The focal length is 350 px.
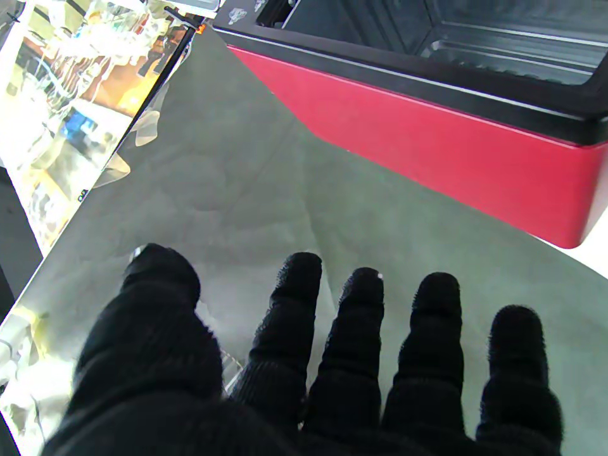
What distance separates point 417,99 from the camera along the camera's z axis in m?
0.202

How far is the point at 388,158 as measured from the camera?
0.339m

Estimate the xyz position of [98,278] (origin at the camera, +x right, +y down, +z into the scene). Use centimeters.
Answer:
(-50.5, 12.6, 89.0)

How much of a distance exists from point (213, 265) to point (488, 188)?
0.615 meters

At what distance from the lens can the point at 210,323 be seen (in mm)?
717

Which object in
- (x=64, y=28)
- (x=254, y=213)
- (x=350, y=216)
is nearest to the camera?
(x=350, y=216)

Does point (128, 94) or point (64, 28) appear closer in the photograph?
point (128, 94)

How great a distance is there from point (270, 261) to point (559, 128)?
1.938ft

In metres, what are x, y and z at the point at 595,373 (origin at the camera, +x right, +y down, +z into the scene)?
(0.382, 0.190, 0.413)

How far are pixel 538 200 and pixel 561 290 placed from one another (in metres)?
0.333

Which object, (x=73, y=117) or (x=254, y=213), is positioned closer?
(x=254, y=213)

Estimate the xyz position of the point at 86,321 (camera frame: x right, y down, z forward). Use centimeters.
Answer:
(-52.5, 22.8, 86.9)

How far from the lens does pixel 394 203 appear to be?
2.031 ft

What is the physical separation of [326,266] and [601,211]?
45.4cm

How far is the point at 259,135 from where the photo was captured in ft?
2.620

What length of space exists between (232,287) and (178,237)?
197mm

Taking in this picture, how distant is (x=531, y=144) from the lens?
0.541ft

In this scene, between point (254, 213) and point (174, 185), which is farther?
point (174, 185)

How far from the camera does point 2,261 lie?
3601 mm

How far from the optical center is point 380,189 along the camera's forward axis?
0.638 meters

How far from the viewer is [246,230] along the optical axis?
74.3 cm

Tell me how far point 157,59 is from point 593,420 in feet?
5.935

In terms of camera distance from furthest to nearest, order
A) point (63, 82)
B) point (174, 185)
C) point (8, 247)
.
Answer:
point (8, 247) > point (63, 82) > point (174, 185)
